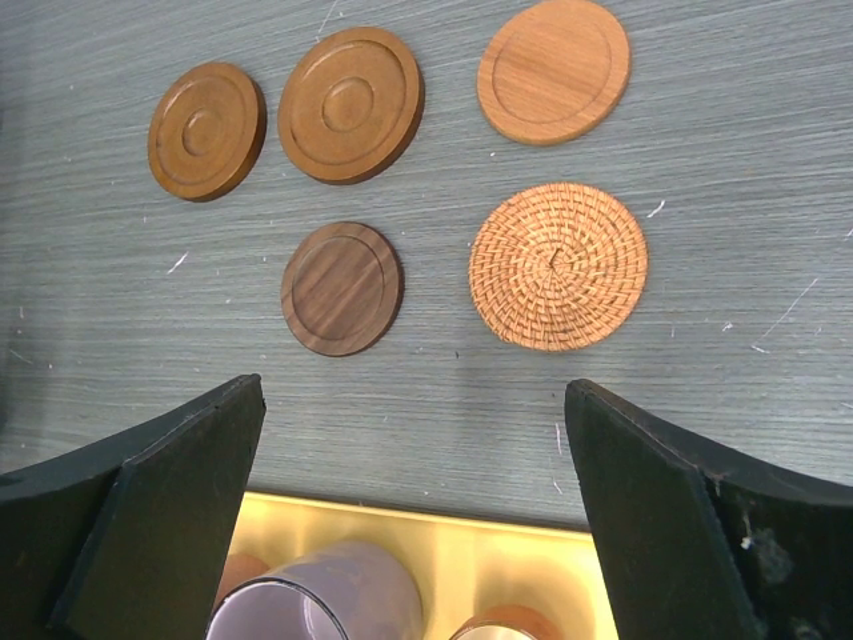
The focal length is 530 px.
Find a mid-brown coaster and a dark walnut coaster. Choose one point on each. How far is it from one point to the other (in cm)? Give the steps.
Mid-brown coaster: at (208, 123), depth ≈ 40.4 cm
Dark walnut coaster: at (341, 286), depth ≈ 34.5 cm
Offset across the image ≈ 17.3 cm
Depth offset = 40.4 - 34.5 = 5.9 cm
Straight-line distance = sqrt(offset across the image^2 + depth offset^2) = sqrt(17.3^2 + 5.9^2) = 18.3 cm
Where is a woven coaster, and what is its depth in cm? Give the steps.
Pixel: (557, 266)
Edge pixels: (469, 267), (647, 267)
Size in the image = 647 - 469 = 178 px
Actual size ≈ 9.8 cm
Depth = focal length * actual size / size in the image = 530 * 9.8 / 178 = 29.2 cm
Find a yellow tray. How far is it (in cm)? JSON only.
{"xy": [469, 566], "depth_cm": 29.5}
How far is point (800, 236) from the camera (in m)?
0.259
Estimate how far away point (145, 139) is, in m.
0.438
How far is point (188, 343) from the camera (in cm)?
39.5
